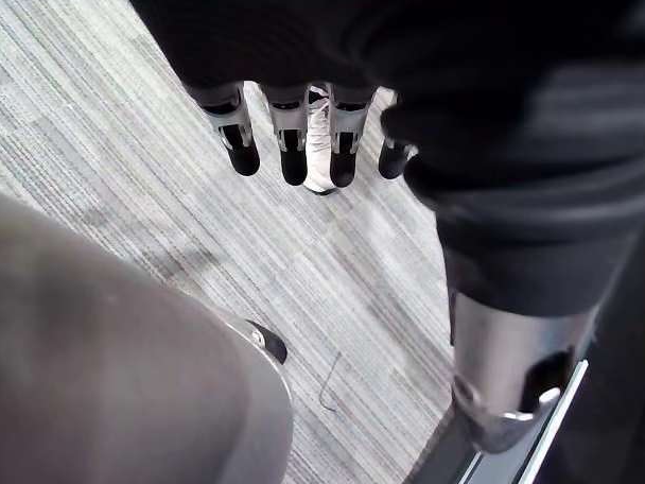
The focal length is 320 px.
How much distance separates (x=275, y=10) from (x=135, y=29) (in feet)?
2.56

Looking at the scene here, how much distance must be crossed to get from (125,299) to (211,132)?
0.60 metres

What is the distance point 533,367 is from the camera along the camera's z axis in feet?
0.25

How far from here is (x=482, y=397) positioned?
0.09 m

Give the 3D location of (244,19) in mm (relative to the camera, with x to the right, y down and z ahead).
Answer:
(-17, -49, 74)

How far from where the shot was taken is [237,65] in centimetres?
9.1

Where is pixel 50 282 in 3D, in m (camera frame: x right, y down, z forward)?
(-0.086, 0.013, 0.104)

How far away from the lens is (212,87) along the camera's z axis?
10.5cm

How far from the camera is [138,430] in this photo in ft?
0.34

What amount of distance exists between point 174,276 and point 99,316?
1.595 feet

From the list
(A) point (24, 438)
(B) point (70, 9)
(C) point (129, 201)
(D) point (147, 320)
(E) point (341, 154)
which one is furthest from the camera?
(B) point (70, 9)

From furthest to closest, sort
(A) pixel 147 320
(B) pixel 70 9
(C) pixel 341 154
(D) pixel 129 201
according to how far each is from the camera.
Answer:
1. (B) pixel 70 9
2. (D) pixel 129 201
3. (C) pixel 341 154
4. (A) pixel 147 320

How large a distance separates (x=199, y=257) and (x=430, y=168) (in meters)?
0.57

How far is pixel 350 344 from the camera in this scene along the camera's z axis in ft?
2.08

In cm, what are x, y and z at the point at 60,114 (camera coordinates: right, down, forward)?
(-44.2, -21.5, 56.8)

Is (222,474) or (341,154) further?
(341,154)

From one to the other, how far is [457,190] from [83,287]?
0.12 meters

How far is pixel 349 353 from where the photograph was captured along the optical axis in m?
0.63

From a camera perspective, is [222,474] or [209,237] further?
[209,237]

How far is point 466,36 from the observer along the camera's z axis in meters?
0.05

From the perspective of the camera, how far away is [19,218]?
11.8 centimetres

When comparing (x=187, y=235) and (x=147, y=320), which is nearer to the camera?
(x=147, y=320)

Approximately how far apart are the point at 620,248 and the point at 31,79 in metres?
0.80
